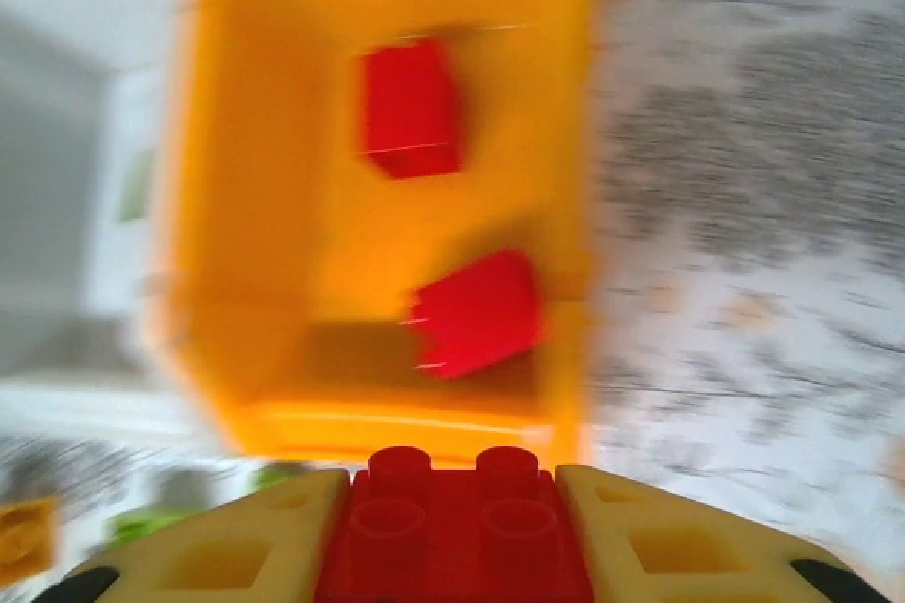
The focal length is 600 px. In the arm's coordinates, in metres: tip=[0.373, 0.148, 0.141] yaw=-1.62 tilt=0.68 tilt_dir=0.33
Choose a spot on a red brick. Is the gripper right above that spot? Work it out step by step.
Red brick: at (454, 560)
Going straight down, the gripper lands at: (450, 496)
Offset right in the image ≈ 0.006 m
Offset up in the image ≈ -0.004 m
Image right, in the arm's axes = (cos(yaw), sin(yaw)) = (cos(-1.62), sin(-1.62)) = (-0.049, -0.999)
Image up, in the arm's axes = (-sin(yaw), cos(yaw)) = (0.999, -0.049)
Move = offset right × image right + offset up × image up = 0.006 × (-0.049, -0.999) + (-0.004) × (0.999, -0.049) = (-0.004, -0.006) m
New position = tip + move = (0.373, 0.148) + (-0.004, -0.006) = (0.369, 0.142) m
Length of the move = √((-0.004)² + (-0.006)²) = 0.007 m
Lined up (within 0.02 m)? 0.007 < 0.02, so yes
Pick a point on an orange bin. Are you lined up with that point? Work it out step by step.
Orange bin: at (194, 207)
Going straight down, the gripper lands at: (450, 496)
Offset right in the image ≈ -0.090 m
Offset up in the image ≈ 0.069 m
Image right, in the arm's axes = (cos(yaw), sin(yaw)) = (cos(-1.62), sin(-1.62)) = (-0.049, -0.999)
Image up, in the arm's axes = (-sin(yaw), cos(yaw)) = (0.999, -0.049)
Move = offset right × image right + offset up × image up = -0.090 × (-0.049, -0.999) + 0.069 × (0.999, -0.049) = (0.073, 0.087) m
New position = tip + move = (0.373, 0.148) + (0.073, 0.087) = (0.446, 0.235) m
Length of the move = √(0.073² + 0.087²) = 0.114 m
Lined up (within 0.02 m)? 0.114 ≥ 0.02, so no
